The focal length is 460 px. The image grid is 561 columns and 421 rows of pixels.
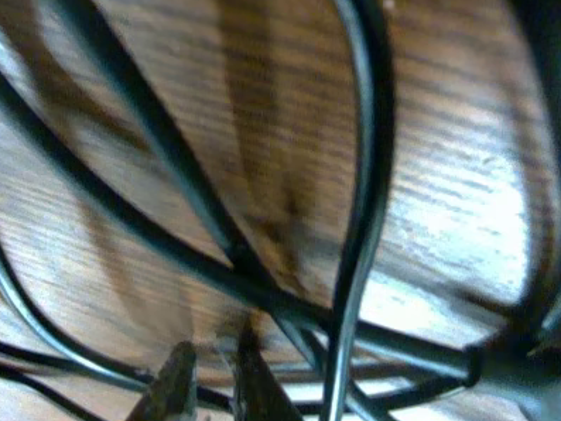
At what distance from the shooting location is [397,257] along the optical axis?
0.233 feet

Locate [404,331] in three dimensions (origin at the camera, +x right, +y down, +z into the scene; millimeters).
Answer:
(21, 21, 82)

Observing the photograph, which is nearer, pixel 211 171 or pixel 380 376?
pixel 211 171

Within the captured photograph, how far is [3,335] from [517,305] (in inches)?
4.55

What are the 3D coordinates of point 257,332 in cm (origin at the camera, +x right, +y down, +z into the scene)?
(-0.5, 2.3, 8.7)

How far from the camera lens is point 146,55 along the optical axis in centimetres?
5.6

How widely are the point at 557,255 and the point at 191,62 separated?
0.055m

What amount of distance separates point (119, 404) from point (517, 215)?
0.110 meters

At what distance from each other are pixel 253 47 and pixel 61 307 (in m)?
0.076

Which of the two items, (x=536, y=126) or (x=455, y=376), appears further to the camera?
(x=455, y=376)

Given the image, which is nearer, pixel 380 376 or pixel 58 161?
pixel 58 161

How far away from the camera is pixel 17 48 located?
2.21 inches

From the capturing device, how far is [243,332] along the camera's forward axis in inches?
3.45

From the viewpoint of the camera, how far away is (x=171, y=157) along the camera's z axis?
0.201 ft

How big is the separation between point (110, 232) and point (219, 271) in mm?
23

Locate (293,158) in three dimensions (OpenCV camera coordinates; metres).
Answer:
(0.002, -0.007, 0.062)

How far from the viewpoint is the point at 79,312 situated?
9.8 centimetres

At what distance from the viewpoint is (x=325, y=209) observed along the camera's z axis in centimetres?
6.7

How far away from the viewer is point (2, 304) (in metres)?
0.102

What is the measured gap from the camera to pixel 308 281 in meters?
0.078

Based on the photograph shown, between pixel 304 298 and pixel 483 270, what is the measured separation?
27mm
